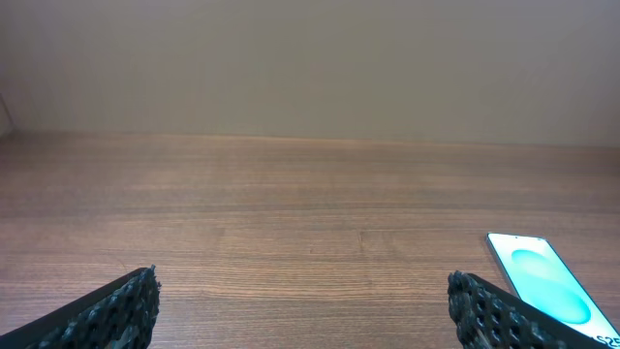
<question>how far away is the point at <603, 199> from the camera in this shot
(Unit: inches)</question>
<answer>18.7 in</answer>
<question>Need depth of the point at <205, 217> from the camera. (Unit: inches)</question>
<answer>15.6 in</answer>
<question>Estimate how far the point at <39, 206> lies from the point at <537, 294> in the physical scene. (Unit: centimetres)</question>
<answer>58.6 cm</answer>
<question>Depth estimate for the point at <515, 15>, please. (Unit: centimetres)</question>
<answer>52.7 cm</answer>
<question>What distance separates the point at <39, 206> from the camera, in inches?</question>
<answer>15.8 in</answer>
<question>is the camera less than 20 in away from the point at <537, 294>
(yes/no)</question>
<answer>yes</answer>
